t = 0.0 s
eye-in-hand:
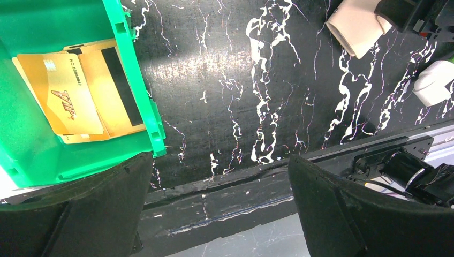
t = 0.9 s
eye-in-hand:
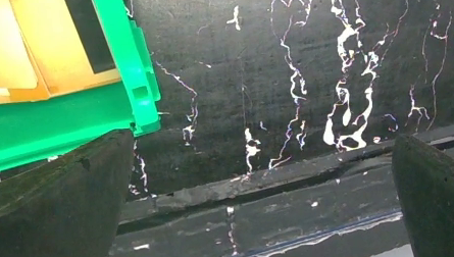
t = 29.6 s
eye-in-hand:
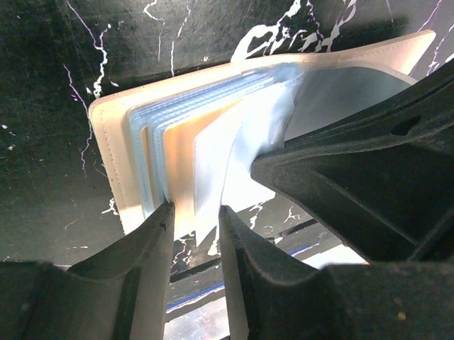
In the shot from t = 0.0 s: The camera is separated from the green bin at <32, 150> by 20.3 centimetres.
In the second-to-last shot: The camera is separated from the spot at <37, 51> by 24.2 centimetres.
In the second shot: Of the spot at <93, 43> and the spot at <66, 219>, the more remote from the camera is the spot at <93, 43>.
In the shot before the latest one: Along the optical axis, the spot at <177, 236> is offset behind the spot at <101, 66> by 12.3 centimetres.
